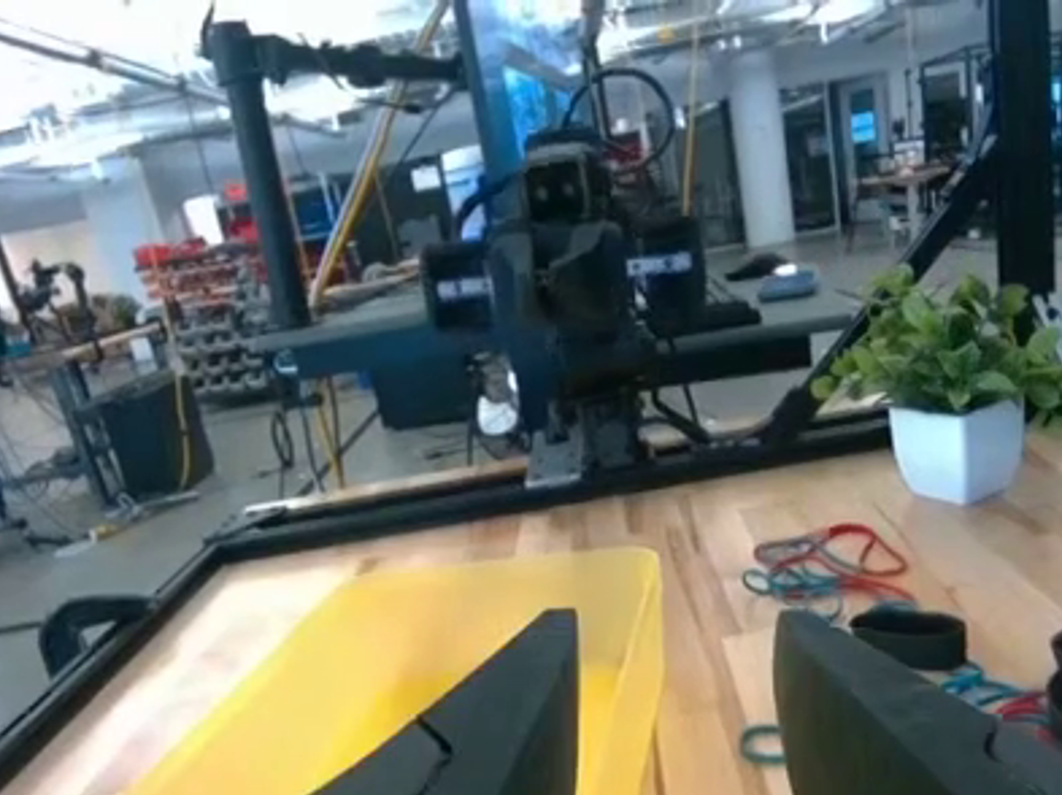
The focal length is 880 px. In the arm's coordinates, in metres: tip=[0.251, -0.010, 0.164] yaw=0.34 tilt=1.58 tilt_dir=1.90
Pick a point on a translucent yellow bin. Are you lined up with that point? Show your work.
Translucent yellow bin: at (403, 631)
Where the gripper would land, going straight down: below the picture
Error right in the picture: about -0.124 m
Error up in the picture: about 0.272 m
Picture right, in the arm's axes = (cos(yaw), sin(yaw)) = (cos(0.34), sin(0.34)) = (0.943, 0.333)
Picture up, in the arm's axes = (-sin(yaw), cos(yaw)) = (-0.333, 0.943)
Move = error right * picture right + error up * picture up = -0.124 * (0.943, 0.333) + 0.272 * (-0.333, 0.943) = (-0.208, 0.215) m
Target = tip + move = (0.251, -0.010) + (-0.208, 0.215) = (0.043, 0.205) m
Length of the move = sqrt((-0.208)^2 + 0.215^2) = 0.299 m
Lined up (within 0.02 m)? 0.299 >= 0.02, so no
